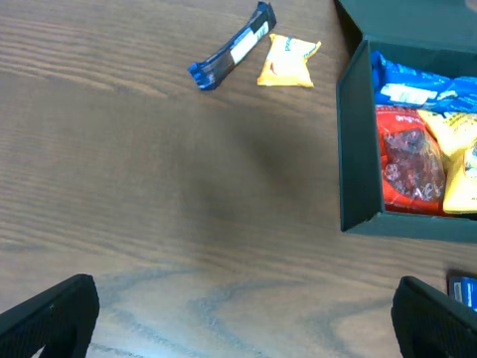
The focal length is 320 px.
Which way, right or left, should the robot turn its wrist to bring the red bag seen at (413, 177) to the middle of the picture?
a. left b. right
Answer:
b.
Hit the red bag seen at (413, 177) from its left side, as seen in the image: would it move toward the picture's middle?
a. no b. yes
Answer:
a.
